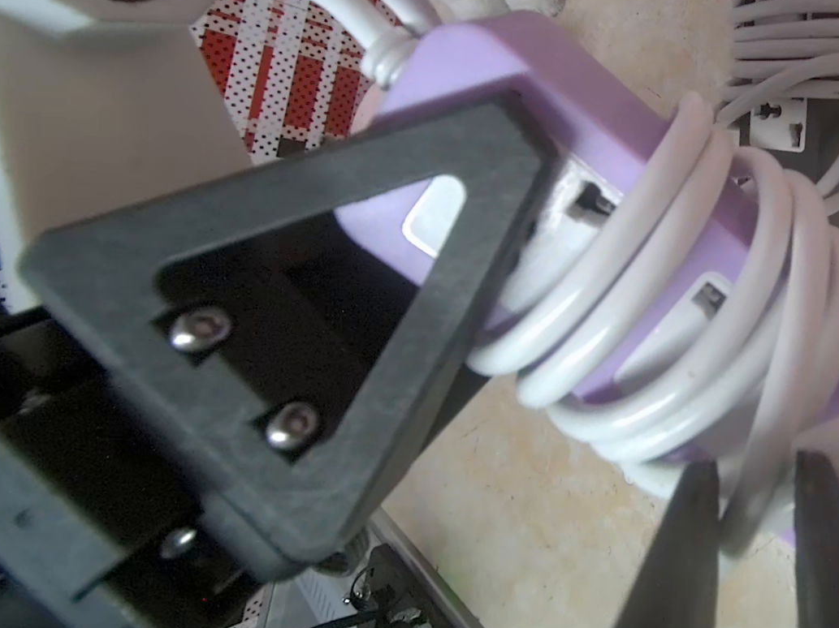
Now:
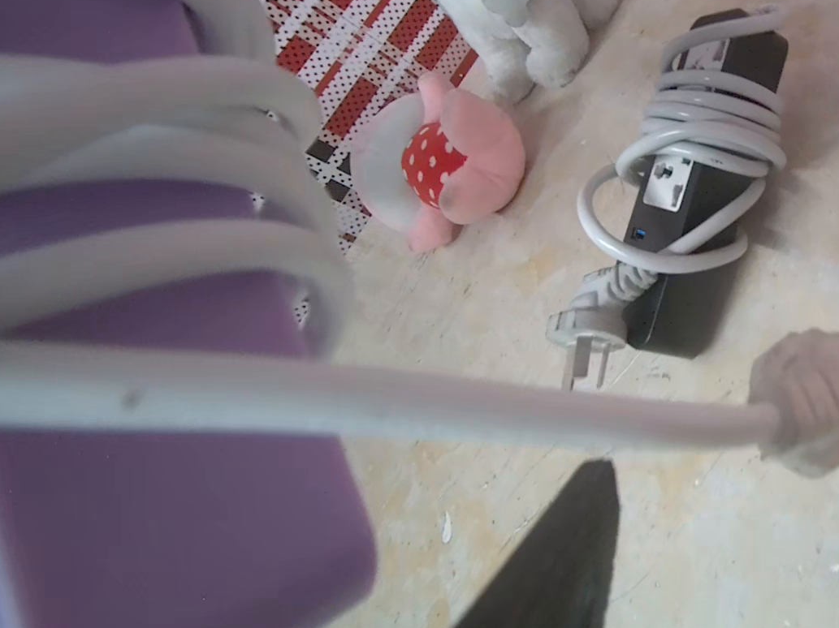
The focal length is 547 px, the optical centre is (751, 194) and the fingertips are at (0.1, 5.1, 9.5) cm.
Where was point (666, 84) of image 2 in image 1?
[746, 19]
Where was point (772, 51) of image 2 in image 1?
out of view
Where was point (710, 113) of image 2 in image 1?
[814, 43]
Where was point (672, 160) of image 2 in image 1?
[780, 99]
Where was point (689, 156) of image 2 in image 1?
[803, 94]
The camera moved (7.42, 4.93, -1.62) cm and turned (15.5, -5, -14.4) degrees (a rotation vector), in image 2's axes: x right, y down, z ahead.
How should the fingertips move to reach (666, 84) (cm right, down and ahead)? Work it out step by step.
Same point in image 1: (746, 19)
Lens distortion: small
Without the rotation = (746, 19) rotated by (-15.5, 5, 14.4) degrees = (817, 181)
Shift in x = 817 - 666 = 151 px
Pixels from centre = 817 - 751 = 66 px
Depth = (focal length * move right - pixels from centre * move ahead) / shift = (547 * 7.42 - 66 * (-1.62)) / 151 = (4058.74 - (-106.92)) / 151 = 4165.66 / 151 = 27.6 cm
Right of the camera ≈ -4.3 cm
Down from the camera ≈ -5.2 cm
From the fingertips = (right, down, depth) - fingertips = (-4.3, -5.2, 27.6) - (0.1, 5.1, 9.5) = (-4.4, -10.3, 18.1) cm
Between the fingers? no
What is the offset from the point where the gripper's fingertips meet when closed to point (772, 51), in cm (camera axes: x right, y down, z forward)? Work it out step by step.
Same point in image 1: out of view, so can't triangulate
Depth ≈ 26.8 cm
Right of the camera ≈ 1.0 cm
Down from the camera ≈ -6.5 cm
From the fingertips = (right, down, depth) - fingertips = (1.0, -6.5, 26.8) - (0.1, 5.1, 9.5) = (0.9, -11.6, 17.3) cm
Between the fingers? no
